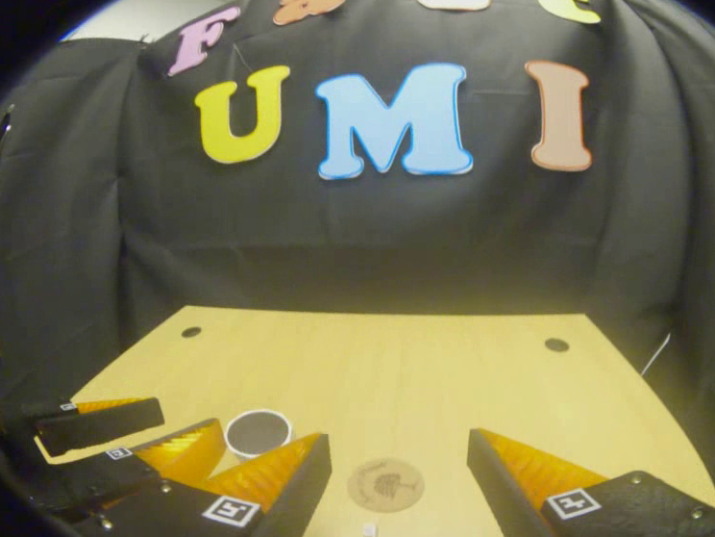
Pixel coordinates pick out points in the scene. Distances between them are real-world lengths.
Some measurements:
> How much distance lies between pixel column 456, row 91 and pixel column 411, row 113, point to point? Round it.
~4 inches
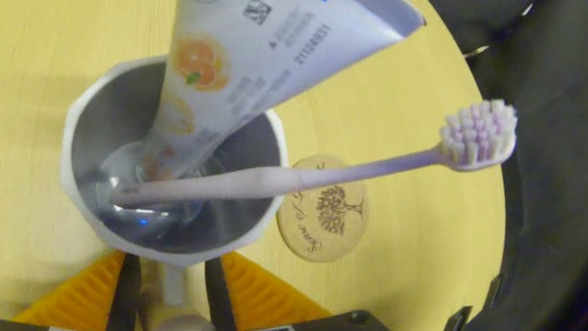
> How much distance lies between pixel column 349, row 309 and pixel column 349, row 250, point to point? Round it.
~3 inches
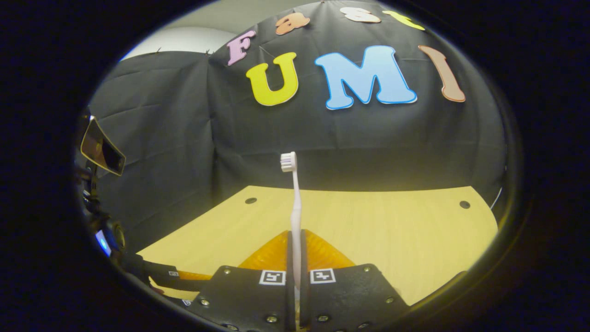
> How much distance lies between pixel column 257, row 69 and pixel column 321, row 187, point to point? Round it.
~30 inches
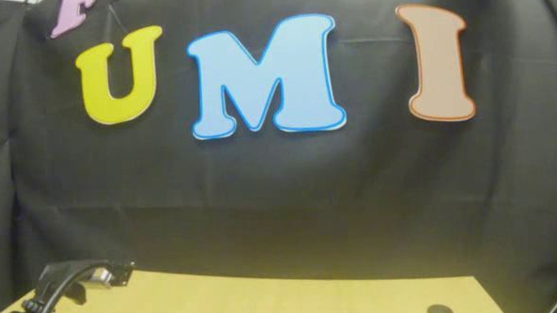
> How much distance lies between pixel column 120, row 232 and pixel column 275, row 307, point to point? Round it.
~21 inches
